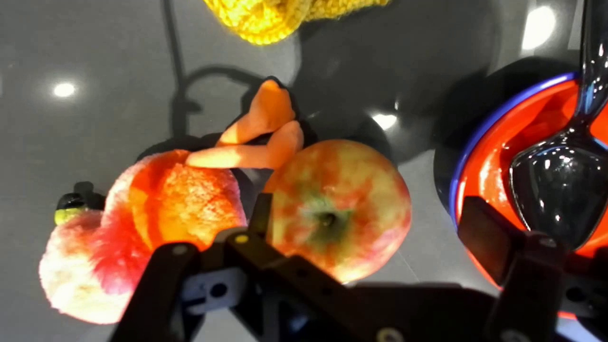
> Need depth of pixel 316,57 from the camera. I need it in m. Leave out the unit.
0.232
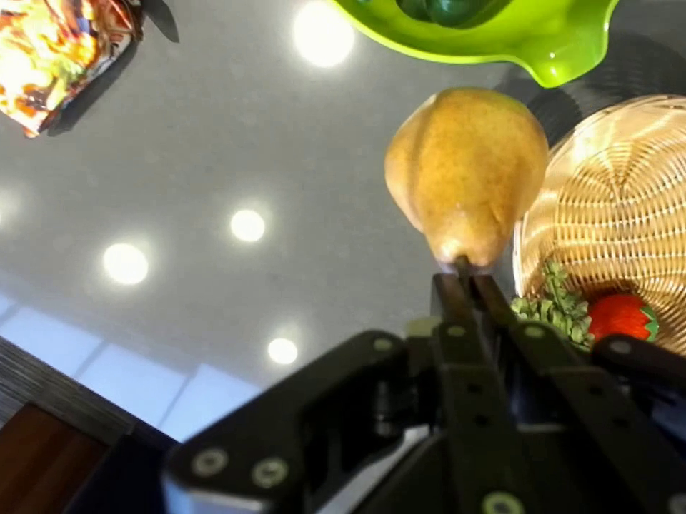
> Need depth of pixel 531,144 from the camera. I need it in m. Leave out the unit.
0.198
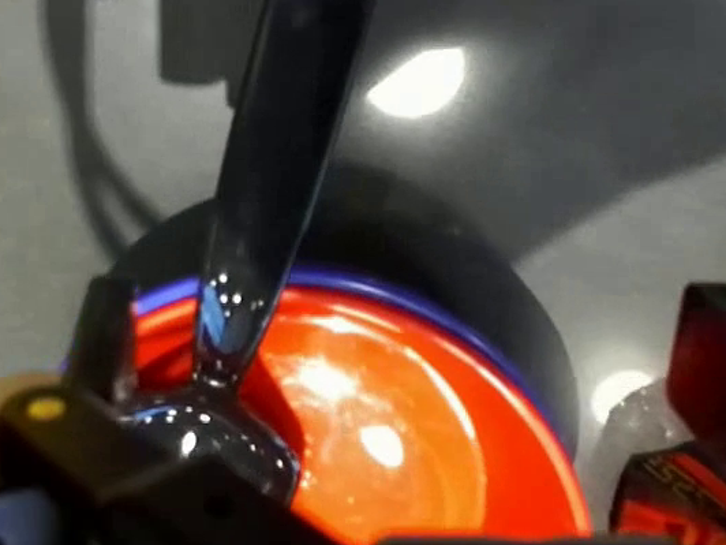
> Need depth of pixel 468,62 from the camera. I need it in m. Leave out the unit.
0.251
